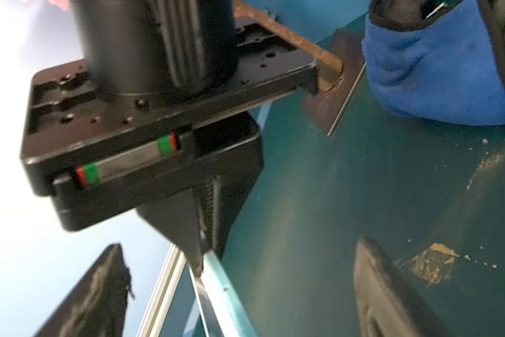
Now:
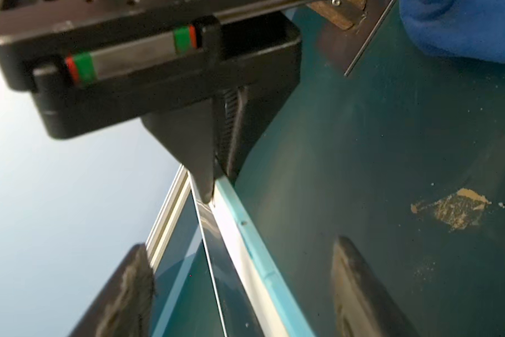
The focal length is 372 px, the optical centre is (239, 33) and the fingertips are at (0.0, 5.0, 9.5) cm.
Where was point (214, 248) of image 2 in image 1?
[209, 321]
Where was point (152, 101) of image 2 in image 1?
[144, 195]
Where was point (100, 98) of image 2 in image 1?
[103, 196]
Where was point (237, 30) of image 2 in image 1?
[208, 132]
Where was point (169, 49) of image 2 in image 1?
[155, 154]
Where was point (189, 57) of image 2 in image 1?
[171, 158]
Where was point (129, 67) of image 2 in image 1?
[124, 170]
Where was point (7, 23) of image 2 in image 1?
[34, 145]
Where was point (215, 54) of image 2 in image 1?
[191, 153]
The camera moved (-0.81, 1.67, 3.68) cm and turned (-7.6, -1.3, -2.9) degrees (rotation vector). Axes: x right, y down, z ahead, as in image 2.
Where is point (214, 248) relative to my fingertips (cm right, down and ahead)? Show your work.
Same point in image 1: (209, 321)
Lens distortion: small, but non-square pixels can throw off triangulation
Estimated depth ≈ 15.6 cm
Right of the camera ≈ -1.0 cm
Down from the camera ≈ 8.4 cm
Offset = (right, down, depth) − fingertips = (-1.0, 8.4, 15.6) − (0.0, 5.0, 9.5) = (-1.0, 3.4, 6.1) cm
If I closed now, would that point be between the fingertips? no
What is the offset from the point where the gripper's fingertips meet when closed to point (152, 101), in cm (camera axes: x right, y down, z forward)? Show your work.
Same point in image 1: (144, 195)
Lens distortion: small, but non-square pixels can throw off triangulation
Estimated depth ≈ 9.0 cm
Right of the camera = (x − centre x) × depth / focal length = (152 − 239) × 9.0 / 372 = -2.1 cm
Down from the camera = (y − centre y) × depth / focal length = (101 − 33) × 9.0 / 372 = 1.6 cm
Offset = (right, down, depth) − fingertips = (-2.1, 1.6, 9.0) − (0.0, 5.0, 9.5) = (-2.1, -3.4, -0.5) cm
If I closed now, would that point be between the fingertips? no
